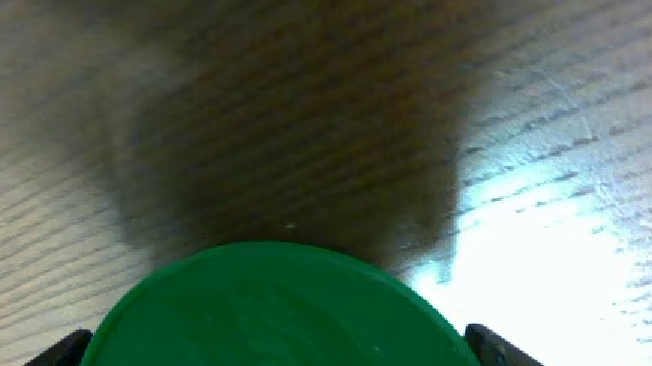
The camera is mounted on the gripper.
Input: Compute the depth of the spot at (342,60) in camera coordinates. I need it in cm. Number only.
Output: 8.4
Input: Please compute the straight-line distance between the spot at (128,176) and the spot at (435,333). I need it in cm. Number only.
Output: 6.7
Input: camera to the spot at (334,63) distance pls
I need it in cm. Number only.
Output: 8.5
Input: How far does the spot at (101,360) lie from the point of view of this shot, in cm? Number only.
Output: 7.4
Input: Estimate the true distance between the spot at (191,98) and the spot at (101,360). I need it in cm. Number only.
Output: 4.8
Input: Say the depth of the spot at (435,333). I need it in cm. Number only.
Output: 8.2
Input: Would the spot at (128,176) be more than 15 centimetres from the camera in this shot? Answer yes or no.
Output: no
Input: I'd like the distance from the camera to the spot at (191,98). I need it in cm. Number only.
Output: 8.9
